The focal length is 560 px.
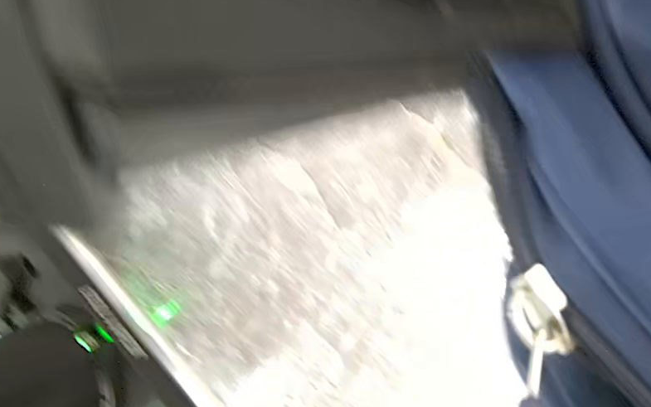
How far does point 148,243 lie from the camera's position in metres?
0.317

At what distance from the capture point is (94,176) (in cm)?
9.6

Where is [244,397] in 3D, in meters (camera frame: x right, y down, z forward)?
(-0.035, 0.088, 0.293)

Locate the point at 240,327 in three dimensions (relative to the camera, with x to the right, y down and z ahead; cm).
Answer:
(-3.5, 5.5, 28.6)

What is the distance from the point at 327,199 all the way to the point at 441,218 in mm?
53

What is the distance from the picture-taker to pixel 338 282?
24.5 cm

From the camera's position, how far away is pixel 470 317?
206 millimetres

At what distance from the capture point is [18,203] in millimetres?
106

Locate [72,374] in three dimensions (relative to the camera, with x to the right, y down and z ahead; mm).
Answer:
(-113, 77, 315)

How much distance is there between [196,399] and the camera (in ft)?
1.031

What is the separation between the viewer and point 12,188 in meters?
0.102

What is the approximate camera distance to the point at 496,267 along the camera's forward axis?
196 mm

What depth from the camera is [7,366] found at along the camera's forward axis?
303 mm
